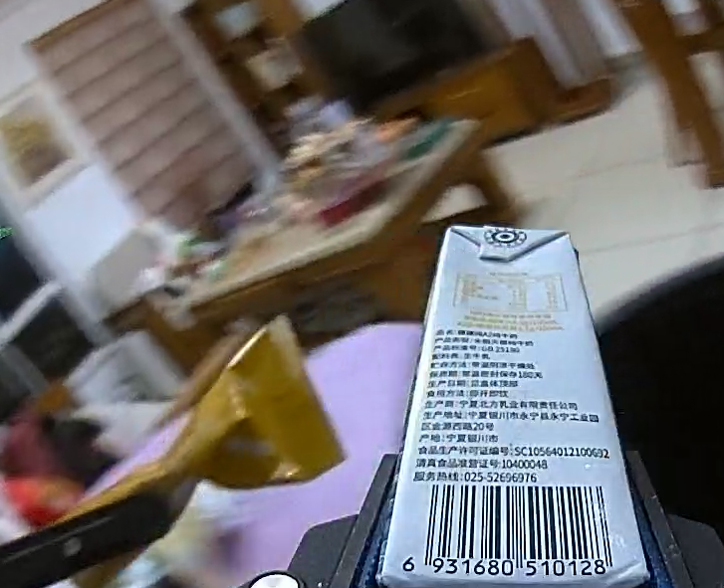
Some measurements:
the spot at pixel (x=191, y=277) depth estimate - 325 centimetres.
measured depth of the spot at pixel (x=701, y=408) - 29 centimetres.
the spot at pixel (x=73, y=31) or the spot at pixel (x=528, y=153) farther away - The spot at pixel (x=73, y=31).
